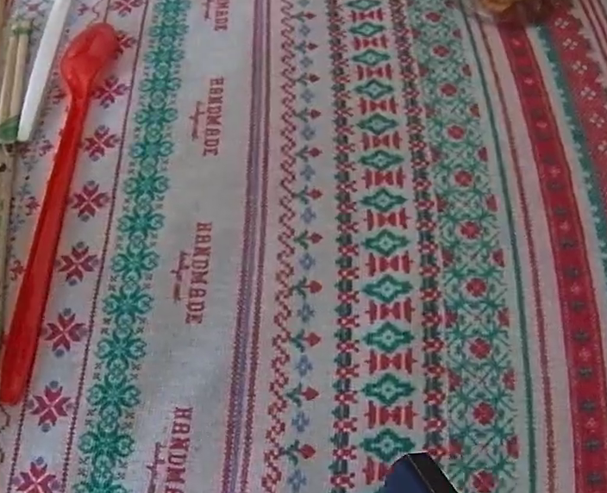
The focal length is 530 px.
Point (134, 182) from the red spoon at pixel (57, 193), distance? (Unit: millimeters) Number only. 34
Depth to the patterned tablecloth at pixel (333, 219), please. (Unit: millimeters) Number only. 236
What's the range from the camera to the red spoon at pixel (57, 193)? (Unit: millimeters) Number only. 250
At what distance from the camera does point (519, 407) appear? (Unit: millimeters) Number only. 196
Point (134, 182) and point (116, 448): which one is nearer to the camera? point (116, 448)
